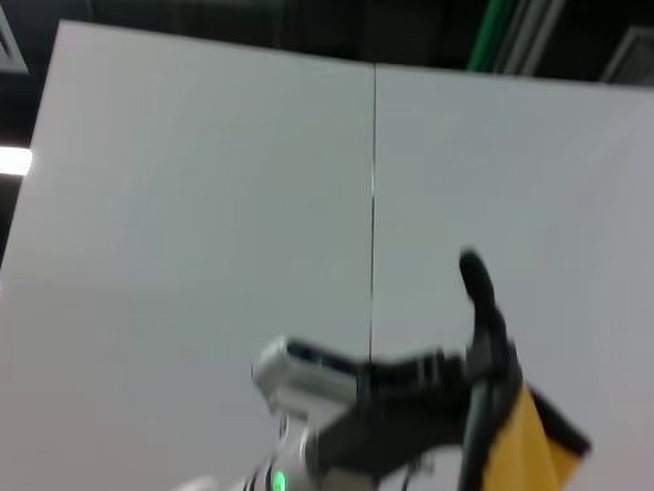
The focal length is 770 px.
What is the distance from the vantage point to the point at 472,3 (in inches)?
118.26

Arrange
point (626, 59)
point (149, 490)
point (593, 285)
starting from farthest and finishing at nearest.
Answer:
point (626, 59) → point (593, 285) → point (149, 490)

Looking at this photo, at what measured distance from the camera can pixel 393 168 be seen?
0.92 meters

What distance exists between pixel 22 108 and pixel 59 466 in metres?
3.13

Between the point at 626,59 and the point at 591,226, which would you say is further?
the point at 626,59

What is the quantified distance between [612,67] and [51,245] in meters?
2.70

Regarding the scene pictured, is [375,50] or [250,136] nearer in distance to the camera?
[250,136]

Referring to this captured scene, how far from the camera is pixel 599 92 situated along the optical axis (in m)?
1.00

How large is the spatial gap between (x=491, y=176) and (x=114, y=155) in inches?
17.29

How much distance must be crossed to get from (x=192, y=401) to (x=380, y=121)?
403 mm

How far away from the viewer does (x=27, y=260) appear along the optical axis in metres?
0.82

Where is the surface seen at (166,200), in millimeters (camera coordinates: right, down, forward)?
(-178, -50, 871)

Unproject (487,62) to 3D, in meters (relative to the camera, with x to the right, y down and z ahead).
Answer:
(0.606, -0.690, 2.928)

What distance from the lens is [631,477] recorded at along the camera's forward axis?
2.630 feet

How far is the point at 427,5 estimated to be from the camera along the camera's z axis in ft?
9.95

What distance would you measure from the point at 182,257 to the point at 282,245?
10.9 cm

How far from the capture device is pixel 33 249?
83.0 centimetres

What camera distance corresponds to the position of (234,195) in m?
0.88

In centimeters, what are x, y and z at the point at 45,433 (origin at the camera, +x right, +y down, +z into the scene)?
(-26.8, 18.0, 75.1)

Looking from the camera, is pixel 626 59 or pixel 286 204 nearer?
pixel 286 204

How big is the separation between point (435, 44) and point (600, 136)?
229.3cm

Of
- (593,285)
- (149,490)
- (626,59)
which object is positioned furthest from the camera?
(626,59)

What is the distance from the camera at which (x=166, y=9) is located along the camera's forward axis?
10.407 ft
